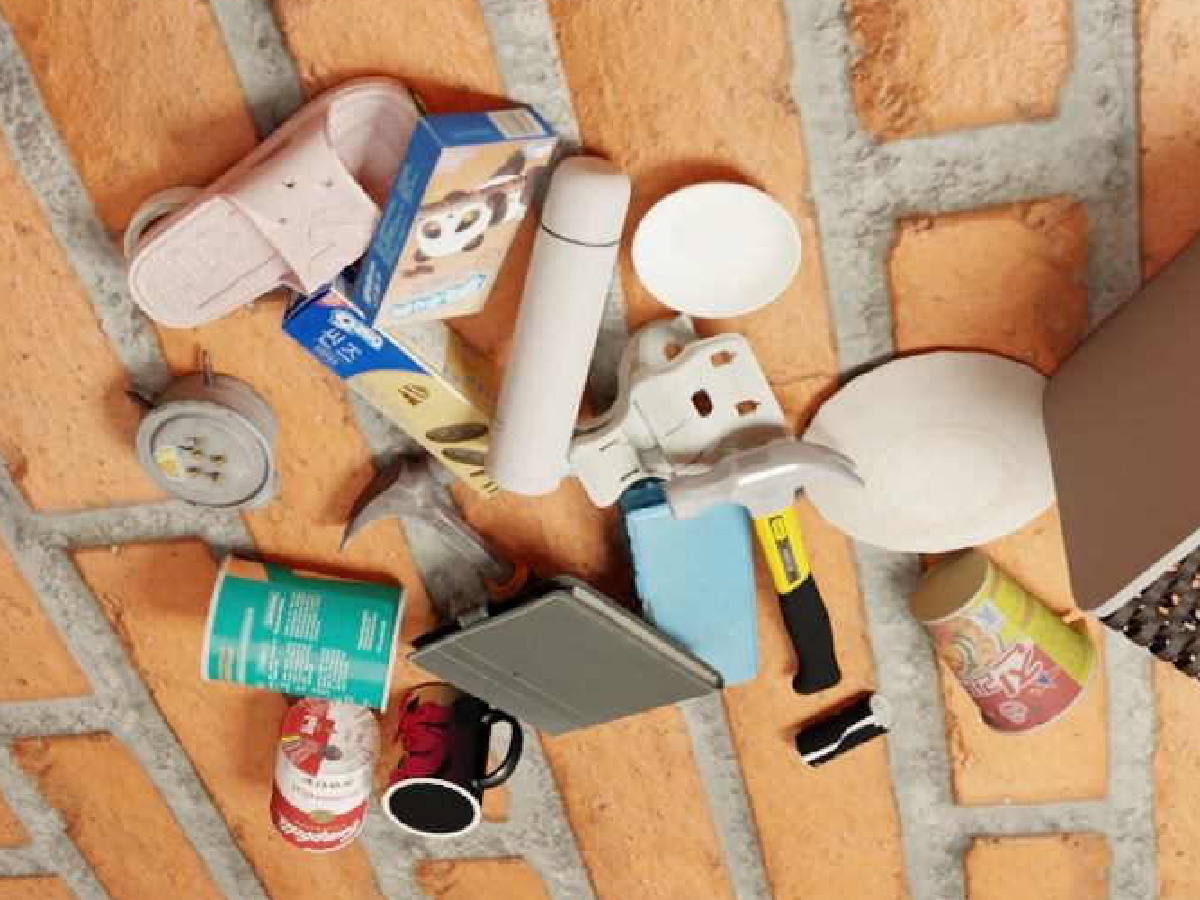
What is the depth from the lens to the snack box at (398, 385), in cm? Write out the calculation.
Edges: (284, 313), (497, 490)
Real size across the view ≈ 19.0 cm
Size in the image = √((497 - 284)² + (490 - 313)²) = 277 px
Focal length ≈ 1650 px
Distance from the camera = focal length × real size / size in the image = 1650 × 19.0 / 277 = 113.2 cm
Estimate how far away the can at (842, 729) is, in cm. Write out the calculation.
Edges: (797, 752), (887, 708)
Real size across the view ≈ 8.1 cm
Size in the image = √((887 - 797)² + (752 - 708)²) = 100 px
Distance from the camera = focal length × real size / size in the image = 1650 × 8.1 / 100 = 133.7 cm
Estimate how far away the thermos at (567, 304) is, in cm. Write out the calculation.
Edges: (597, 158), (520, 494)
Real size across the view ≈ 22.2 cm
Size in the image = √((597 - 520)² + (494 - 158)²) = 345 px
Distance from the camera = focal length × real size / size in the image = 1650 × 22.2 / 345 = 106.2 cm
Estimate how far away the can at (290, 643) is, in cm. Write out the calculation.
Edges: (206, 618), (397, 652)
Real size across the view ≈ 15.3 cm
Size in the image = √((397 - 206)² + (652 - 618)²) = 194 px
Distance from the camera = focal length × real size / size in the image = 1650 × 15.3 / 194 = 130.1 cm
